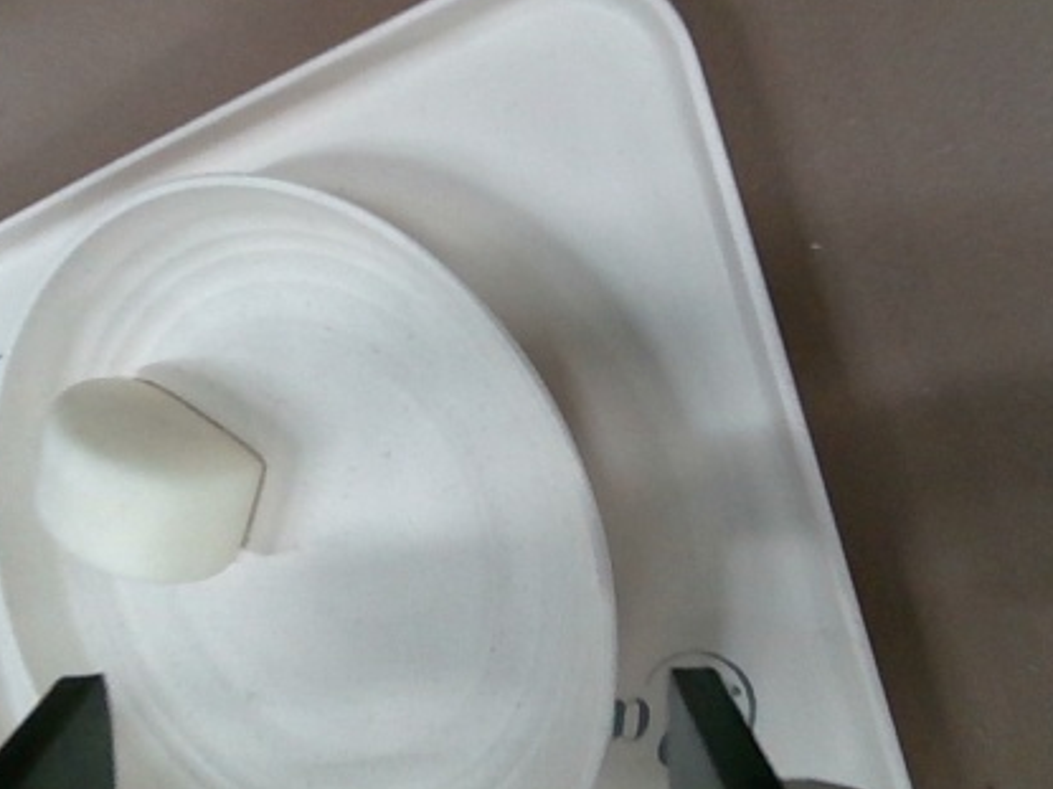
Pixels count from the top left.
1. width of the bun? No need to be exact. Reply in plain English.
Just about 2 inches.
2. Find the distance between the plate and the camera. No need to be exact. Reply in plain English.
I'd estimate 10 inches.
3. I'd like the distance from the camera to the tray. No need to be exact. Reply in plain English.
I'd estimate 8 inches.
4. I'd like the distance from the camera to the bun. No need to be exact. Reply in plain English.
I'd estimate 10 inches.
